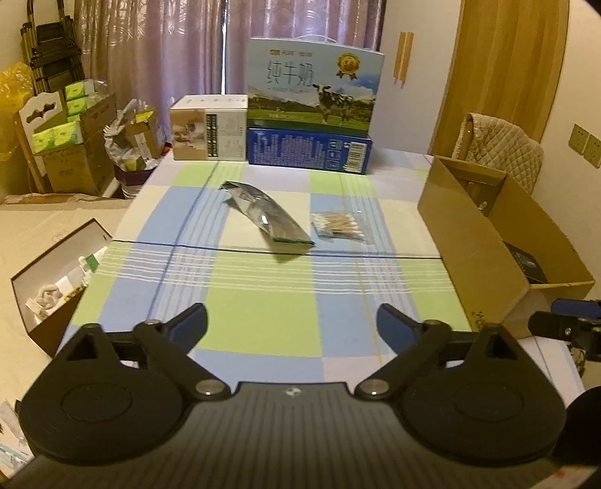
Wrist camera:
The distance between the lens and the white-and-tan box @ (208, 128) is 57.6 centimetres.
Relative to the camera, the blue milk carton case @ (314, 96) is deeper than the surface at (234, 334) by 20.8 centimetres.
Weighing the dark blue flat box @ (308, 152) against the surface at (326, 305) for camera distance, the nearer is the surface at (326, 305).
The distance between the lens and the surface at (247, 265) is 41.0 centimetres.
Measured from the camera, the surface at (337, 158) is 62.2 centimetres away.
